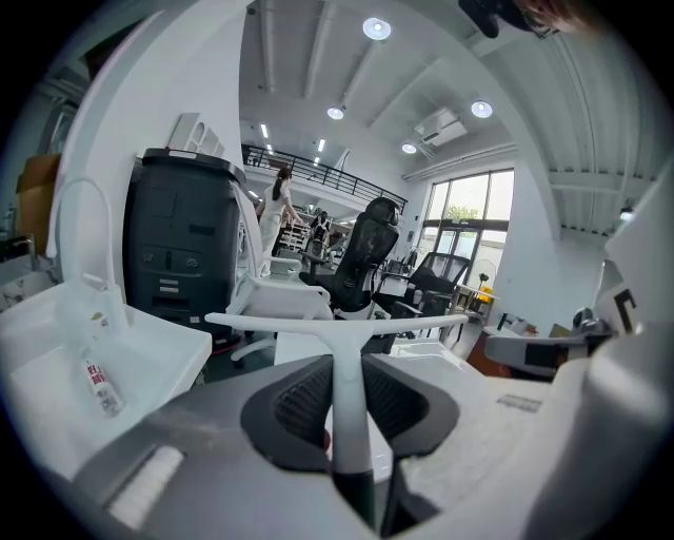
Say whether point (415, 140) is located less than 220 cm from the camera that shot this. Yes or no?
no
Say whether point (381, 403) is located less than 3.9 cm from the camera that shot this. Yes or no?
no
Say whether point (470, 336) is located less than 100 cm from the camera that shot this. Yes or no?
no
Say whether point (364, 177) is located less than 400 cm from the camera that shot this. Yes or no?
no
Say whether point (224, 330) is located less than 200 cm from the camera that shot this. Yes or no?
yes
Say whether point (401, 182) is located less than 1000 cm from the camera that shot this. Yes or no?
yes
